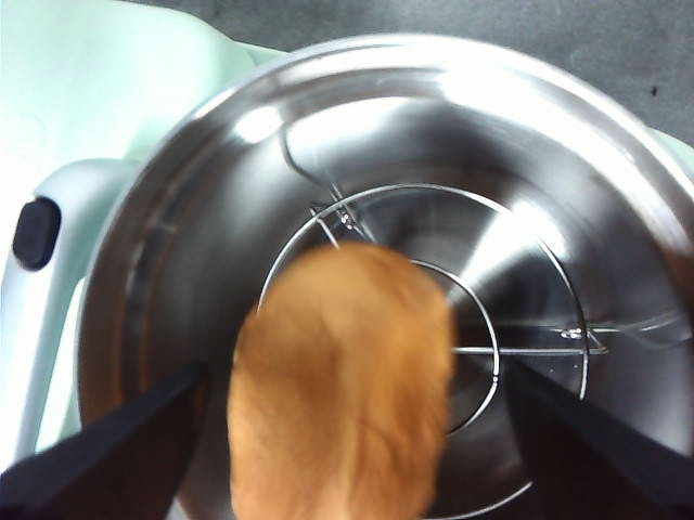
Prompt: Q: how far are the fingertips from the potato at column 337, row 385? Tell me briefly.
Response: It measures 0.6 inches.

